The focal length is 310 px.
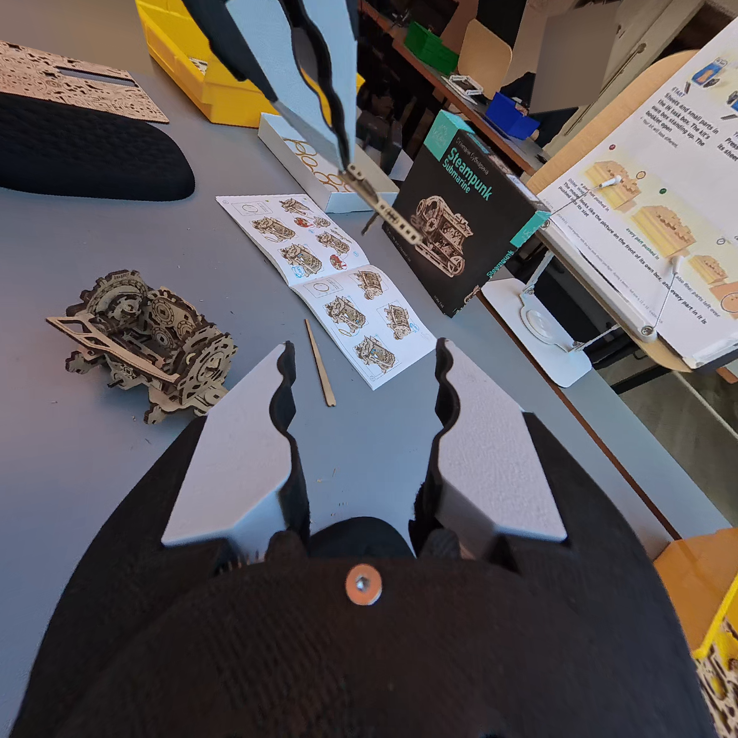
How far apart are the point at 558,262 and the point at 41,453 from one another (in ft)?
5.182

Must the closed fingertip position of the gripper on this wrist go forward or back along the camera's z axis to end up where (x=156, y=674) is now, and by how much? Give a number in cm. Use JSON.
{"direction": "back", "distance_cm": 11.2}

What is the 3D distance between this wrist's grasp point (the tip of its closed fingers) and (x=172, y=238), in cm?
28.4

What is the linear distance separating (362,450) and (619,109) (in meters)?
0.535

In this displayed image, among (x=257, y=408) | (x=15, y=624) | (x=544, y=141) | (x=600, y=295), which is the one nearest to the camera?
(x=257, y=408)

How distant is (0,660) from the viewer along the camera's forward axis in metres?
0.144

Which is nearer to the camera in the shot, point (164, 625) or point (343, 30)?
point (164, 625)

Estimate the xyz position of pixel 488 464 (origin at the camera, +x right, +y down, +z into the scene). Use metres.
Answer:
(0.029, 0.023, 0.075)

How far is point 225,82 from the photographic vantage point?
1.385 feet

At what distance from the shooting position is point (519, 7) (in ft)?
4.719

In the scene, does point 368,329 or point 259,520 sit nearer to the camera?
point 259,520

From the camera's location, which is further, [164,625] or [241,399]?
[241,399]

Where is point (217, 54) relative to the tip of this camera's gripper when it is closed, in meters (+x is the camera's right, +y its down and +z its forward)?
(-0.080, -0.156, 0.014)

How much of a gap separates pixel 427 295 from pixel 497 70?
6.715ft

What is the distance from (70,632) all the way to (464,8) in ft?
12.148

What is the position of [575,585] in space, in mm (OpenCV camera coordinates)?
(36, 37, 53)

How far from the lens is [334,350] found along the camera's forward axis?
1.089ft

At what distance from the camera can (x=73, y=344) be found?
0.227 metres

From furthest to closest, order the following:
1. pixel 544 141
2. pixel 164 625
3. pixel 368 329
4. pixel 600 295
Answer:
pixel 544 141 > pixel 600 295 > pixel 368 329 > pixel 164 625

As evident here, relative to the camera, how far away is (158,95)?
0.436 m

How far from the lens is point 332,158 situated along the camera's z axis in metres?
0.222

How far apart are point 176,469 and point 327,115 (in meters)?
0.631

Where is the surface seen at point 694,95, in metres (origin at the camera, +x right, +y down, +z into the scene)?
(0.375, -0.315, 0.357)

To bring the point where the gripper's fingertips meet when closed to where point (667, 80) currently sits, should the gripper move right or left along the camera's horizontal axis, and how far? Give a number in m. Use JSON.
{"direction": "right", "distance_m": 0.357}

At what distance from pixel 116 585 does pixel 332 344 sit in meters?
0.289

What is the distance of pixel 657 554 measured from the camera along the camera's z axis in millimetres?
386

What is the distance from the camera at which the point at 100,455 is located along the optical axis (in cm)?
20.0
